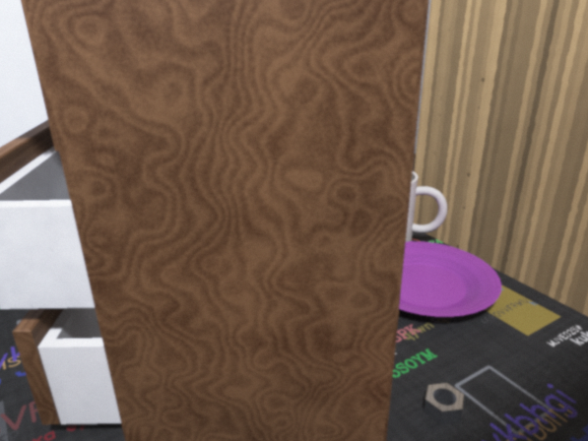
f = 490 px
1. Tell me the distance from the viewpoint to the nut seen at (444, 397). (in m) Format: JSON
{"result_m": 0.375}
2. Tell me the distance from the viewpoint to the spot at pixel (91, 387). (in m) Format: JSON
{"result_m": 0.331}
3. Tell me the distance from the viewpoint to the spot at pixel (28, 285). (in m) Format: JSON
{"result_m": 0.295}
